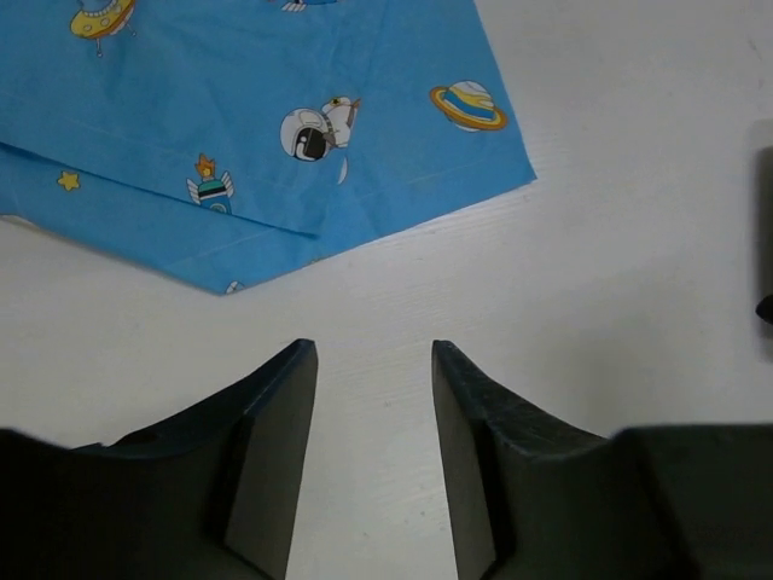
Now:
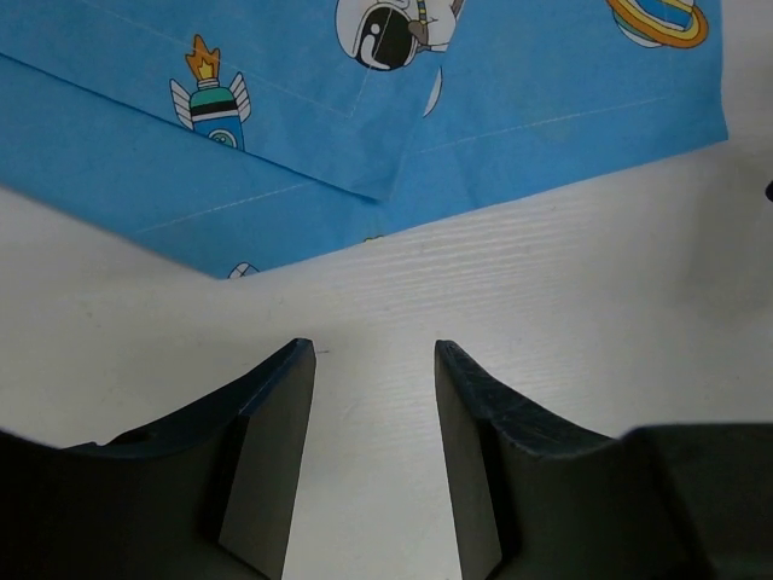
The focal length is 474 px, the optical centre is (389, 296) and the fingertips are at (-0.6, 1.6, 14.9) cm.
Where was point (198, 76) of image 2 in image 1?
[202, 175]
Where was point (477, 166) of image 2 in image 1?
[377, 210]
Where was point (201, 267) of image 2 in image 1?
[207, 286]
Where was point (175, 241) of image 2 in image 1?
[190, 271]
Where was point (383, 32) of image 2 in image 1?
[308, 140]
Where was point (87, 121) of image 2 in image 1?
[138, 205]
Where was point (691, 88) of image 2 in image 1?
[505, 152]
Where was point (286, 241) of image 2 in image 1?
[261, 266]
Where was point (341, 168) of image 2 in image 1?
[291, 219]
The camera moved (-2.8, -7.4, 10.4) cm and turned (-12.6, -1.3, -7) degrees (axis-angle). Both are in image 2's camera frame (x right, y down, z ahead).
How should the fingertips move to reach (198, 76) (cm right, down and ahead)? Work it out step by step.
Match in image 1: (202, 175)
Lens distortion: small
Corrected for the turn = (202, 175) rotated by (12.6, 1.3, 7) degrees = (222, 33)
Parallax in y = 33 − 76 = -43 px
Pixels from centre = 33 − 296 = -263 px
Depth = (focal length × move down − pixels from centre × move ahead) ÷ parallax = (474 × (-7.4) − (-263) × 10.4) ÷ (-43) = (-3507.6 − (-2735.2)) ÷ (-43) = -772.4 ÷ (-43) = 18.0 cm
Right of the camera = (x − centre x) × depth ÷ focal length = (198 − 389) × 18.0 ÷ 474 = -7.3 cm
Down from the camera = (y − centre y) × depth ÷ focal length = (76 − 296) × 18.0 ÷ 474 = -8.4 cm
Offset = (right, down, depth) − fingertips = (-7.3, -8.4, 18.0) − (-0.6, 1.6, 14.9) = (-6.7, -10.0, 3.1) cm
Would the fingertips close on that exact spot? no
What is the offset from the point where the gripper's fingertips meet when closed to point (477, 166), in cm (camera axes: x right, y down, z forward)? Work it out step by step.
Match in image 1: (377, 210)
Lens distortion: small
Corrected for the turn = (377, 210) rotated by (12.6, 1.3, 7) degrees = (405, 96)
Parallax in x = 405 − 477 = -72 px
Pixels from centre = 405 − 389 = 16 px
Depth = (focal length × move right − pixels from centre × move ahead) ÷ parallax = (474 × (-2.8) − 16 × 10.4) ÷ (-72) = (-1327.2 − 166.4) ÷ (-72) = -1493.6 ÷ (-72) = 20.7 cm
Right of the camera = (x − centre x) × depth ÷ focal length = (477 − 389) × 20.7 ÷ 474 = 3.8 cm
Down from the camera = (y − centre y) × depth ÷ focal length = (166 − 296) × 20.7 ÷ 474 = -5.7 cm
Offset = (right, down, depth) − fingertips = (3.8, -5.7, 20.7) − (-0.6, 1.6, 14.9) = (4.4, -7.3, 5.8) cm
Would the fingertips close on that exact spot? no
